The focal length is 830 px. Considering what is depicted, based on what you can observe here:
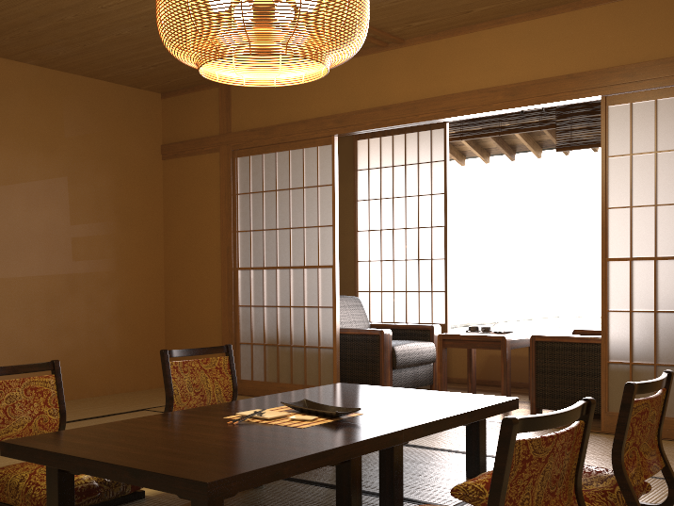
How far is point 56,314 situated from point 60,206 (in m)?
0.81

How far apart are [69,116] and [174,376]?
2.92m

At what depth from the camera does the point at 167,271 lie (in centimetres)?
705

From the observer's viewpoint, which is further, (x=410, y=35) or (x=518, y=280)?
(x=518, y=280)

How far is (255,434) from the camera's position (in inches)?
113

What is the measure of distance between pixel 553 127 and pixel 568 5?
6.41ft

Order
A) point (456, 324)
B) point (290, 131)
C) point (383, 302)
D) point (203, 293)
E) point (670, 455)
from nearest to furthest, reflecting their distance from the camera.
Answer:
point (670, 455) < point (290, 131) < point (203, 293) < point (456, 324) < point (383, 302)

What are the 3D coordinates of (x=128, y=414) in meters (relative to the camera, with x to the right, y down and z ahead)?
(-1.42, 1.10, 5.58)

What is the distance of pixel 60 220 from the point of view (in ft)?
20.5

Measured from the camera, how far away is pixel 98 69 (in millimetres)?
6277

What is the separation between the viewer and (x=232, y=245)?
660cm

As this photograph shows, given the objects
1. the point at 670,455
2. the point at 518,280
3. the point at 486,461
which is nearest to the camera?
the point at 486,461

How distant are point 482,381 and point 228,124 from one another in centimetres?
302

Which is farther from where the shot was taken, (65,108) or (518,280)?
(518,280)

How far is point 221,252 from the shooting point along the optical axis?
21.9ft

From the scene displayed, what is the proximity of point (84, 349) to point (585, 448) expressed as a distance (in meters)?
4.77

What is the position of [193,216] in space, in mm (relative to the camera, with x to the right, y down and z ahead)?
(-1187, -302, 6872)

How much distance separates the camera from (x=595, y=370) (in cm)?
525

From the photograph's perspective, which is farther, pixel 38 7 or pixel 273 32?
pixel 38 7

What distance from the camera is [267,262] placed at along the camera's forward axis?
33.3ft

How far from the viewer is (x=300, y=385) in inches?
244

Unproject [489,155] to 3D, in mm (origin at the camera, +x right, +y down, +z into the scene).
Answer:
(1612, -1035, 9066)

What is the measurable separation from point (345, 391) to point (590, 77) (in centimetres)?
238
